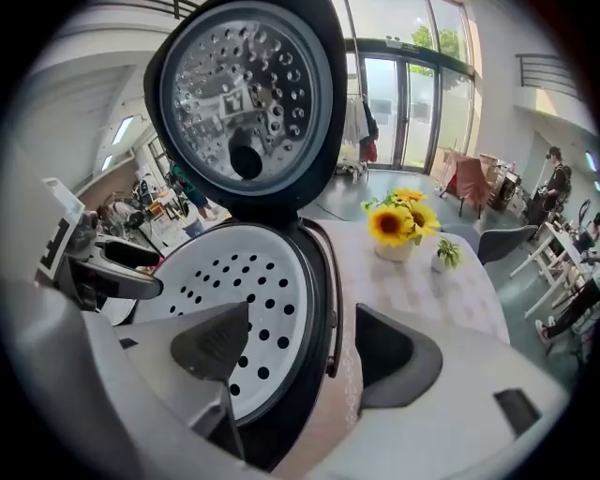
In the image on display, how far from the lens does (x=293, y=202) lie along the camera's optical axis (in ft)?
0.58

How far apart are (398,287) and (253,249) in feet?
1.04

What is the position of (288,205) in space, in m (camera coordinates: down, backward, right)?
(-0.042, -0.184, -0.015)

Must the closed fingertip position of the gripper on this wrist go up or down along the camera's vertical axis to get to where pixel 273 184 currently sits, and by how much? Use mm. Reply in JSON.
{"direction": "up", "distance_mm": 118}

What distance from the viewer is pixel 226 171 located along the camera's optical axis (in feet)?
0.57

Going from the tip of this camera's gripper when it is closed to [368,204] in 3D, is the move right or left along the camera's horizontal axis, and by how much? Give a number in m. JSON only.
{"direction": "right", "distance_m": 0.183}

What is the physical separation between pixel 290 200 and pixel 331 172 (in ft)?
0.20

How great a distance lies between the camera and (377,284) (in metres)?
0.29

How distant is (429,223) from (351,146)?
2928mm

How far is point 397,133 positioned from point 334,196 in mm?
2005

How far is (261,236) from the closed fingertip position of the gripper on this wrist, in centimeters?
7.0

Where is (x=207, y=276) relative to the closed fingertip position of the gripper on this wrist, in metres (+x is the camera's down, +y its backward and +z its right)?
(-0.009, -0.034, -0.097)

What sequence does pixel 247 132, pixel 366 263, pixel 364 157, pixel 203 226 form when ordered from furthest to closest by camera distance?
pixel 364 157, pixel 203 226, pixel 366 263, pixel 247 132

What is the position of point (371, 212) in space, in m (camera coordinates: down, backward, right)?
(-0.053, -0.278, 0.151)

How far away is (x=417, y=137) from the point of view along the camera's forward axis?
2006 millimetres

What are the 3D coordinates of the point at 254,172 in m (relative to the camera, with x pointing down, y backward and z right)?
(-0.082, -0.167, -0.058)

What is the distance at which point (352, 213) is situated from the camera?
69.34 inches

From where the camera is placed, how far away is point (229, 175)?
0.589 feet

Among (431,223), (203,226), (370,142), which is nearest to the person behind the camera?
(431,223)

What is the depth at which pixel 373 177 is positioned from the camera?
243.9 centimetres

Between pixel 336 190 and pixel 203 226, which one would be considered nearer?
pixel 203 226

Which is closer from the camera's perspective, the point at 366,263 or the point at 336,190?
the point at 366,263

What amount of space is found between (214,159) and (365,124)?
2.61m

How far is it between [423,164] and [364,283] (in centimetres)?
365.6

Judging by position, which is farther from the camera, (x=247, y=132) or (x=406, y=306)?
(x=406, y=306)

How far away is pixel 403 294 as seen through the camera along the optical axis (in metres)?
0.26

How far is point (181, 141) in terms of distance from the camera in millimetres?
149
